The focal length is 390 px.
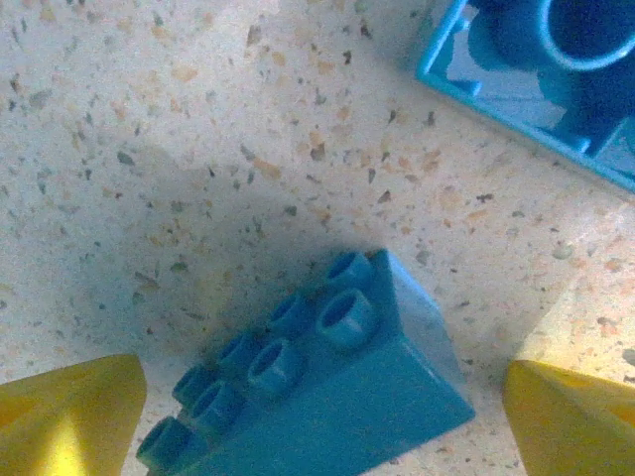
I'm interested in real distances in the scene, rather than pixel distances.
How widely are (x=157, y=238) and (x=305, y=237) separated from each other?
3.3cm

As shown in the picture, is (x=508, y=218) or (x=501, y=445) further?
(x=501, y=445)

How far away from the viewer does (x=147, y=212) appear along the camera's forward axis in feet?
0.274

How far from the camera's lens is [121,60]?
0.072 m

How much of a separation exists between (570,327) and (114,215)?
0.104 m

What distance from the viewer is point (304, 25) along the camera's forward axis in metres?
0.067

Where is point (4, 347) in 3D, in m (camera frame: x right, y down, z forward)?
(-0.084, 0.029, 0.102)

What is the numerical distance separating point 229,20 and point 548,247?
76 mm

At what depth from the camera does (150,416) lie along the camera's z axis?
0.108m

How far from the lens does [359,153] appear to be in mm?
75

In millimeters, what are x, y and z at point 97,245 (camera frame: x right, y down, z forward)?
(-50, 2, 88)

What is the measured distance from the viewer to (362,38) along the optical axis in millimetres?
67

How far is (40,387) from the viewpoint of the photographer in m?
0.073

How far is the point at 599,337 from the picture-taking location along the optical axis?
0.086 meters

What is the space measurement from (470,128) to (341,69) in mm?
26
